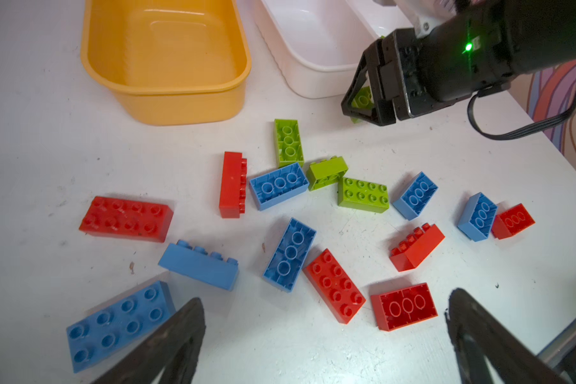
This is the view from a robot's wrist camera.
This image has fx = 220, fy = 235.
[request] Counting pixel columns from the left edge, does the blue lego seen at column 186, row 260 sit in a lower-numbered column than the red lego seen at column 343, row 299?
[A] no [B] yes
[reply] [B]
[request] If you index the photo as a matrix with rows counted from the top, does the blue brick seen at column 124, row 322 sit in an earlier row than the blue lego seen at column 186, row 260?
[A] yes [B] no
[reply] [B]
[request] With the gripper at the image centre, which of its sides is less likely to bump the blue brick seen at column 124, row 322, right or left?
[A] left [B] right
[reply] [B]
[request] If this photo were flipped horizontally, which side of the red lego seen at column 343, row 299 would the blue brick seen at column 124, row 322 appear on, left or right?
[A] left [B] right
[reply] [B]
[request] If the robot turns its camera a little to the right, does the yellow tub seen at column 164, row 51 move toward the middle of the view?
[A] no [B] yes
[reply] [A]
